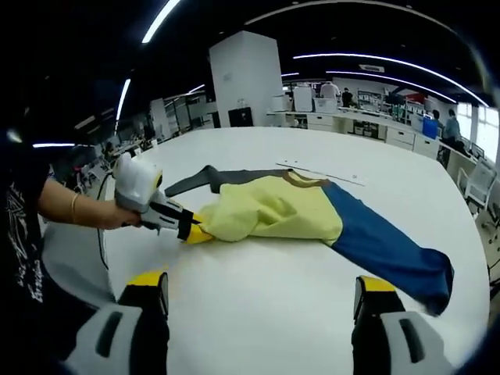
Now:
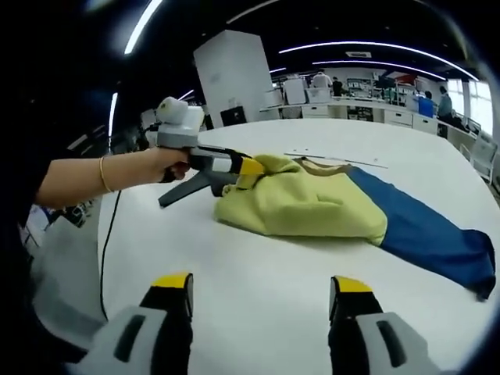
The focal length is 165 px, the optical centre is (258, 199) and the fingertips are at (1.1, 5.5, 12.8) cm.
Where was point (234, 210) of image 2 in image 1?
[215, 212]
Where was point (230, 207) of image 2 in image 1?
[212, 209]
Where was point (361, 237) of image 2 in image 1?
[316, 239]
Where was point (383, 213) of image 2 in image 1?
[340, 222]
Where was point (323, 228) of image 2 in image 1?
[286, 230]
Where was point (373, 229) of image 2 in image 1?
[327, 233]
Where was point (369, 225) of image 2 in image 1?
[324, 230]
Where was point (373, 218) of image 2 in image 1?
[329, 224]
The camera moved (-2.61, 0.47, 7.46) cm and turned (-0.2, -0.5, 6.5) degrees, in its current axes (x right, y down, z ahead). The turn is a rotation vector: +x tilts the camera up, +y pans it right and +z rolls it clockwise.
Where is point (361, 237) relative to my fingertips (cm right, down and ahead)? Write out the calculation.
Same point in image 1: (316, 239)
Lens distortion: too large to triangulate
Depth by eye ≈ 17.9 cm
Right of the camera ≈ 13.3 cm
Down from the camera ≈ 5.0 cm
From the fingertips = (right, down, depth) − fingertips = (13.3, 5.0, 17.9) − (1.1, 5.5, 12.8) = (12.2, -0.5, 5.1) cm
Is that point where the fingertips would close? no
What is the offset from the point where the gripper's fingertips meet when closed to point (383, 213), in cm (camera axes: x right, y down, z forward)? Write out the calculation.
Same point in image 1: (340, 222)
Lens distortion: too large to triangulate
Depth by eye ≈ 17.8 cm
Right of the camera ≈ 17.1 cm
Down from the camera ≈ 1.9 cm
From the fingertips = (right, down, depth) − fingertips = (17.1, 1.9, 17.8) − (1.1, 5.5, 12.8) = (16.0, -3.6, 5.0) cm
Is that point where the fingertips would close? no
